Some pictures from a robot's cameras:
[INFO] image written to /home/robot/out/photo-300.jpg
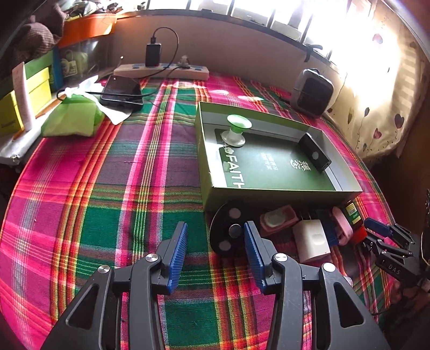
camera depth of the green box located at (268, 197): 139 mm
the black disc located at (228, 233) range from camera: 119 mm
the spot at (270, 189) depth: 131 mm
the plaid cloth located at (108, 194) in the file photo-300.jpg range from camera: 135 mm
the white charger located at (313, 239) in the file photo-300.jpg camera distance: 130 mm
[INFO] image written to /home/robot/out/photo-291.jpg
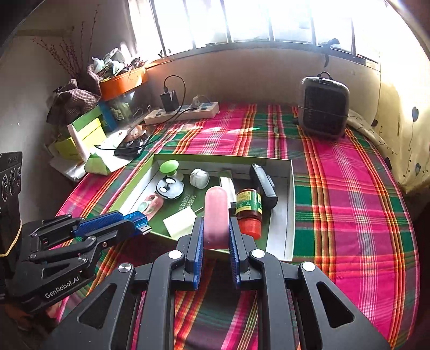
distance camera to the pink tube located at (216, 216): 116 mm
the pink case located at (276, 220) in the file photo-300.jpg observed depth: 133 mm
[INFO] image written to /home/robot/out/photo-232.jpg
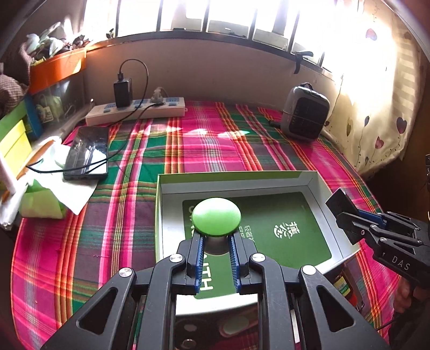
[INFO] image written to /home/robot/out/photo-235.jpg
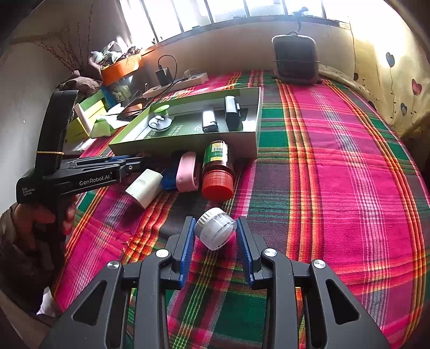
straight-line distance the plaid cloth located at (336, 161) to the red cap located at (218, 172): 135 mm
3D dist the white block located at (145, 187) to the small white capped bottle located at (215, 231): 99 mm
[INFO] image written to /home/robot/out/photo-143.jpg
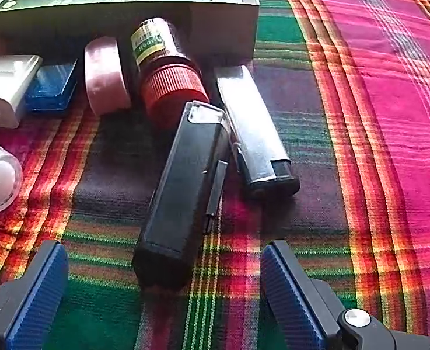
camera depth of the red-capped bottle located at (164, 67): 150 mm
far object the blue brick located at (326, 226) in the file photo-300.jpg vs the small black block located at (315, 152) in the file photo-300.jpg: the small black block
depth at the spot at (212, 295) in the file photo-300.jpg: 105 mm
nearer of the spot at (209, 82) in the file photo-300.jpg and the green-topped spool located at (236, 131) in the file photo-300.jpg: the green-topped spool located at (236, 131) in the file photo-300.jpg
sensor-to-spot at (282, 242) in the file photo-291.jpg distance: 174 mm
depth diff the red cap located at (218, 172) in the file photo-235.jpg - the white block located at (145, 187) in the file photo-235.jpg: -24 mm
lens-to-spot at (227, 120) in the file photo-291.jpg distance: 428 mm
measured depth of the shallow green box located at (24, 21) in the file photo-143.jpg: 177 mm
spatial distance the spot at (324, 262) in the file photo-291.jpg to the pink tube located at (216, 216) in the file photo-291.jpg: 146 mm
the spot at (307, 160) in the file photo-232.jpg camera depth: 325 mm
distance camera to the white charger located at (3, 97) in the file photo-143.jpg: 149 mm
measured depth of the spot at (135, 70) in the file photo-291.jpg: 498 mm
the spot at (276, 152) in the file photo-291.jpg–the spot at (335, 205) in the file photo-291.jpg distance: 150 mm
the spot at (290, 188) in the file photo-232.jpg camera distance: 244 mm
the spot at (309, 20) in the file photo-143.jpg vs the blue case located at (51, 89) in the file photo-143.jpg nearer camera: the blue case located at (51, 89) in the file photo-143.jpg
